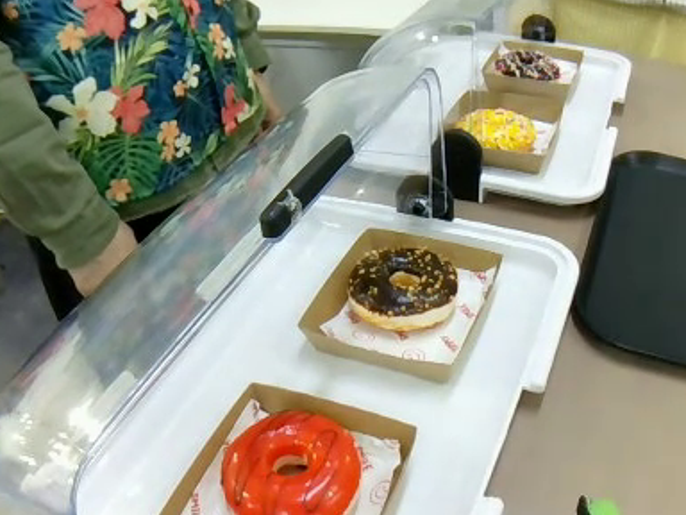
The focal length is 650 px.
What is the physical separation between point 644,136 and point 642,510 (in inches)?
21.58

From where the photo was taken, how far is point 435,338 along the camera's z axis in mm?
522

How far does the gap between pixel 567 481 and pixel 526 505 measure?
0.036 metres

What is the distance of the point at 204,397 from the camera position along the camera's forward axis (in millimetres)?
501

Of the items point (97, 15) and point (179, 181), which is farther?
point (179, 181)

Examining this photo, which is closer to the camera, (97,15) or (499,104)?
(97,15)

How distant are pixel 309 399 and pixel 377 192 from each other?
309 mm

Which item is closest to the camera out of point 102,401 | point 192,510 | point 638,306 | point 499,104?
point 102,401

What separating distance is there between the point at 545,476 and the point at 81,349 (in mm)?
316

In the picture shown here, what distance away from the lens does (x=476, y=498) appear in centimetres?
39.3

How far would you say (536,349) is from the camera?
1.596 feet

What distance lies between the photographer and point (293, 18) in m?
1.280

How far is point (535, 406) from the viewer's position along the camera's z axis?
46.8cm

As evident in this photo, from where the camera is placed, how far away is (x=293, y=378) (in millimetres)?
510

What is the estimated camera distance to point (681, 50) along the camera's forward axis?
4.944 ft

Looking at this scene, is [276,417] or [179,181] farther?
[179,181]

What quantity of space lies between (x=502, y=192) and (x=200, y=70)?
15.12 inches

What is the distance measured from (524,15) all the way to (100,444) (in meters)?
0.955

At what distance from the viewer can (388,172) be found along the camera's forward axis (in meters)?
0.729

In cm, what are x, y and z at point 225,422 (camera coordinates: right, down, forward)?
(-8.6, 11.9, 45.6)

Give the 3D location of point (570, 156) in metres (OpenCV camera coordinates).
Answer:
(0.271, -0.125, 0.739)

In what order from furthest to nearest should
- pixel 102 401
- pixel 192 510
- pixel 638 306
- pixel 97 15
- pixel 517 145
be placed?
pixel 517 145 > pixel 97 15 > pixel 638 306 > pixel 192 510 > pixel 102 401

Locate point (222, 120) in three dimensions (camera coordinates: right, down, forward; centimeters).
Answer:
(-15.3, -17.6, 80.6)
